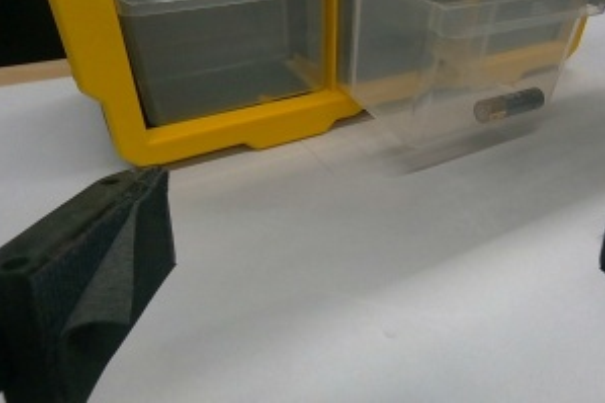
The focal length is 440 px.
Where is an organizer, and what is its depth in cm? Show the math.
Position in the image: (223, 27)
Opposite edges: (63, 40), (577, 40)
Size in pixels = 577 - 63 = 514 px
True size: about 28.5 cm
Depth = focal length * true size / size in pixels = 440 * 28.5 / 514 = 24.4 cm
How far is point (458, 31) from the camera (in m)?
0.205
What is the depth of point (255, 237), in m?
0.219
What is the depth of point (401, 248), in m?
0.218
